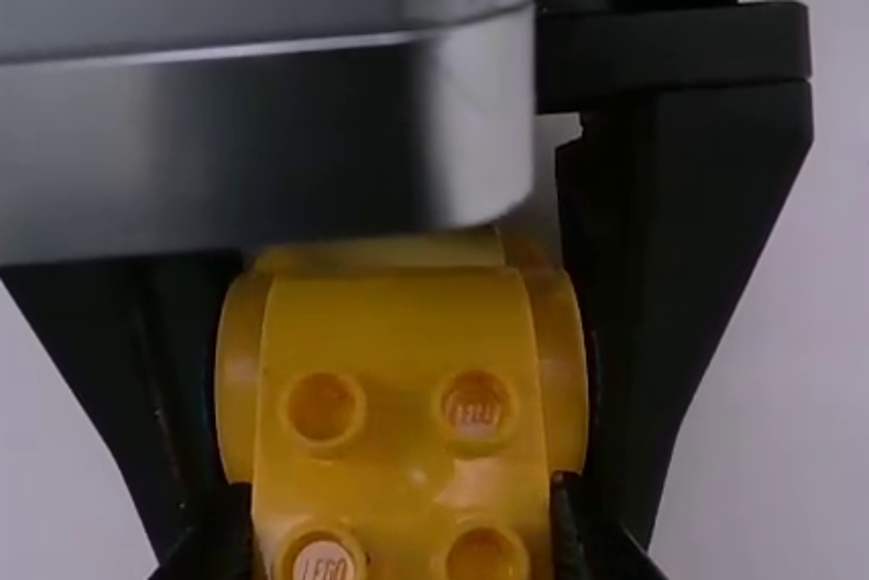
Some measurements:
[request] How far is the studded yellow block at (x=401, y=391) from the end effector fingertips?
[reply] Roughly 1.8 cm.
